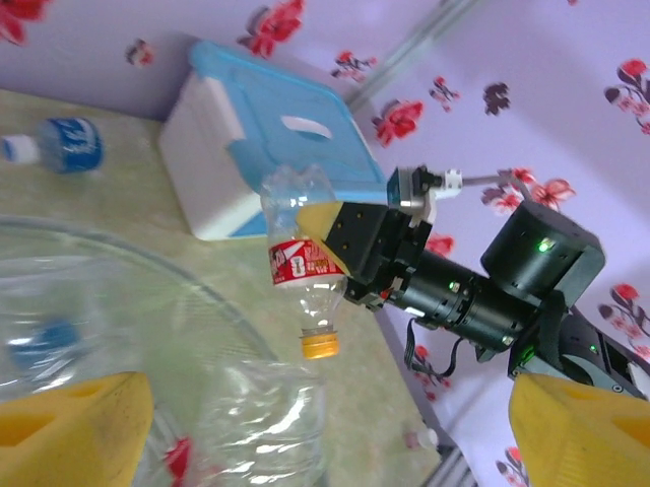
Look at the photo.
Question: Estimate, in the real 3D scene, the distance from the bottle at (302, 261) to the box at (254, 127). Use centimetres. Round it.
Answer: Approximately 26 centimetres

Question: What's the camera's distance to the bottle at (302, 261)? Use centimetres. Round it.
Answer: Approximately 31 centimetres

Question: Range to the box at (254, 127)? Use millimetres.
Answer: Approximately 508 millimetres

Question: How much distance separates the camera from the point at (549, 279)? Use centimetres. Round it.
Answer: Approximately 30 centimetres

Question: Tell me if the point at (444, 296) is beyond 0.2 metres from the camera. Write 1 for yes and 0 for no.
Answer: 1

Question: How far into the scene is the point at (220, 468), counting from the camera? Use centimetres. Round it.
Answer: Approximately 19 centimetres

